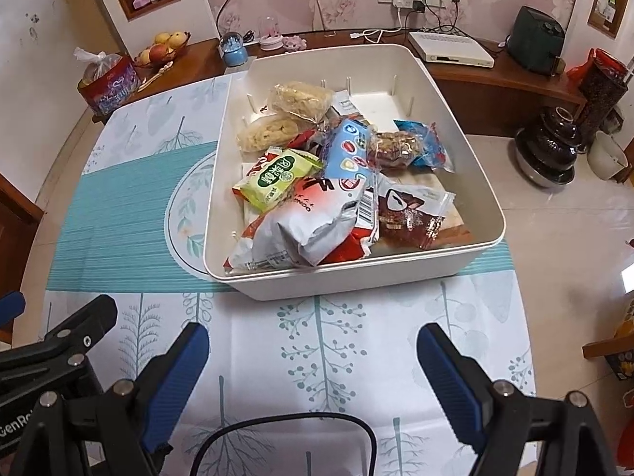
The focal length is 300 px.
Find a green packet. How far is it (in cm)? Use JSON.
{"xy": [264, 185], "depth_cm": 26.6}
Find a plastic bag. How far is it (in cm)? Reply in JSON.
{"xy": [302, 100], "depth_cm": 29.7}
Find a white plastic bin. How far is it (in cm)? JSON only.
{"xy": [388, 84], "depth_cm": 39.3}
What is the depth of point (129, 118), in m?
0.487
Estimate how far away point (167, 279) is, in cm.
31.4
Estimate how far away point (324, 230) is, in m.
0.180
